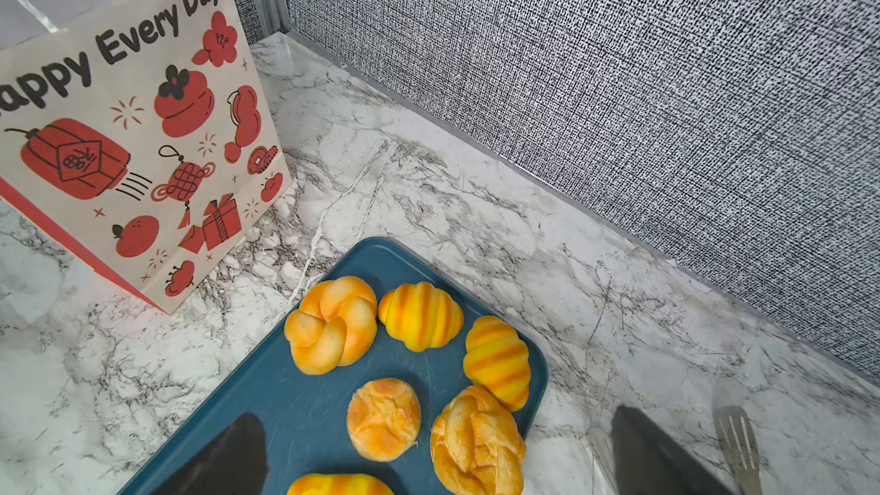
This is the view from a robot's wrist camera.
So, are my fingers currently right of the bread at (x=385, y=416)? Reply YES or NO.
YES
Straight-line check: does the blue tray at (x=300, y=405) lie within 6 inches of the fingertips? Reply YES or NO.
NO
